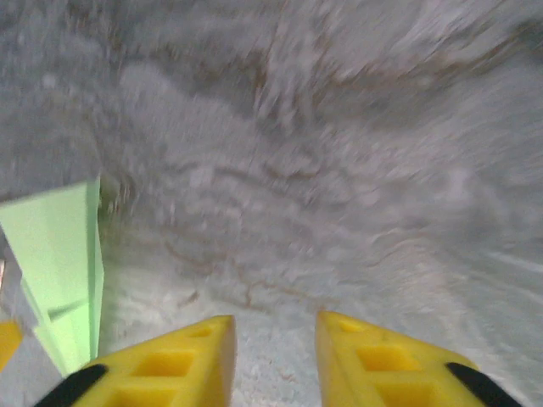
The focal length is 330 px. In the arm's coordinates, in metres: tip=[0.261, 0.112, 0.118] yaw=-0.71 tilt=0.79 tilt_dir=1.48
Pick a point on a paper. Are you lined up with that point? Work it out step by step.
Paper: pixel (49, 228)
Where the gripper would land if lowered straight down: (371, 295)
Gap right in the image ~ -0.274 m
Gap up in the image ~ 0.052 m
Image right, in the arm's axes = (cos(yaw), sin(yaw)) = (cos(-0.71), sin(-0.71)) = (0.758, -0.652)
Image up, in the arm's axes = (-sin(yaw), cos(yaw)) = (0.652, 0.758)
Move = gap right * image right + gap up * image up = -0.274 * (0.758, -0.652) + 0.052 * (0.652, 0.758) = (-0.174, 0.218) m
Goal = tip + move = (0.261, 0.112) + (-0.174, 0.218) = (0.087, 0.330) m
Length of the move = sqrt((-0.174)**2 + 0.218**2) = 0.279 m
Lined up (within 0.02 m)? 0.279 >= 0.02, so no
